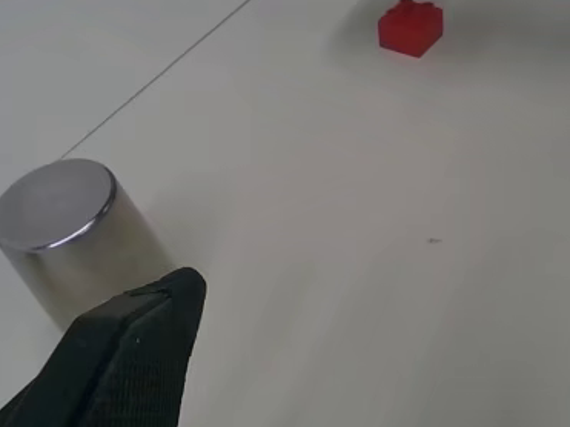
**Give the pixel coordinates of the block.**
(412,28)

